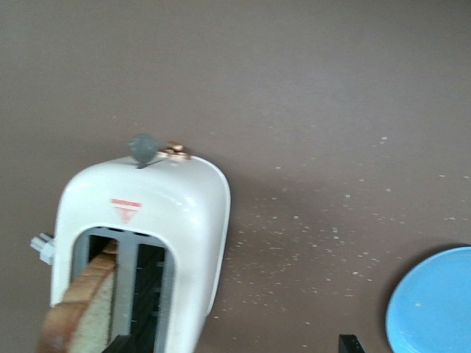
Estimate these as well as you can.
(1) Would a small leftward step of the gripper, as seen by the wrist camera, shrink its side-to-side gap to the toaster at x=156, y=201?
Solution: yes
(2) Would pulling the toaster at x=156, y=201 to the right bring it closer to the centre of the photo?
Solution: yes
